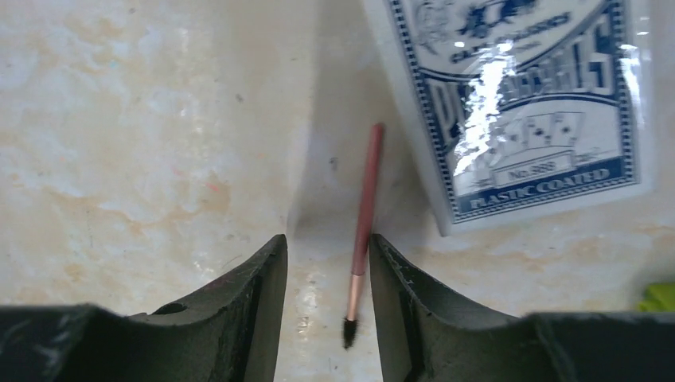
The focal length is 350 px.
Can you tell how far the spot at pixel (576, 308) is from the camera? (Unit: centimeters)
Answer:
The camera is 14.9 cm from the spot at pixel (576, 308).
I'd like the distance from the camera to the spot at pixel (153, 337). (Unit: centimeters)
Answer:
Depth: 4.1 cm.
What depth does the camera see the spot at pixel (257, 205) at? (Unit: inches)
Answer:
About 6.0 in.
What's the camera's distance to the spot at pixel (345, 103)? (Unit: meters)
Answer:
0.126 m.
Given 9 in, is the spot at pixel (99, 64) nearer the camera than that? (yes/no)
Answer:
Yes.
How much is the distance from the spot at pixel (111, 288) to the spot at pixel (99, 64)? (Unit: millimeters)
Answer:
127 mm
